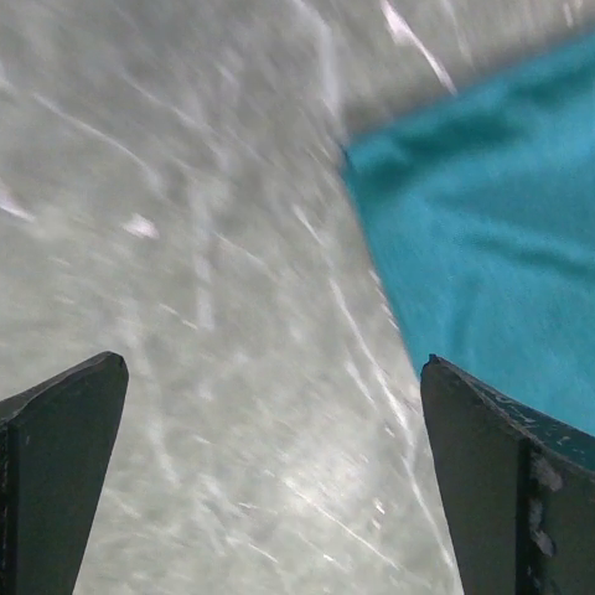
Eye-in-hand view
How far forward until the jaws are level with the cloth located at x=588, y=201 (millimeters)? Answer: 153
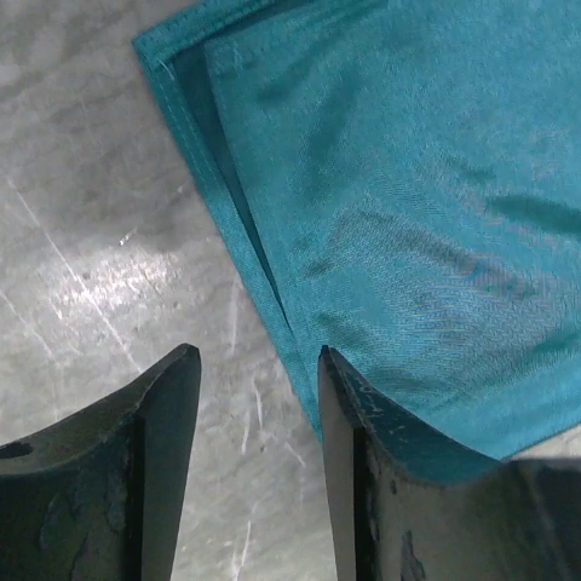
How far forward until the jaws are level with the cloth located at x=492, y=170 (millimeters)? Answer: 79
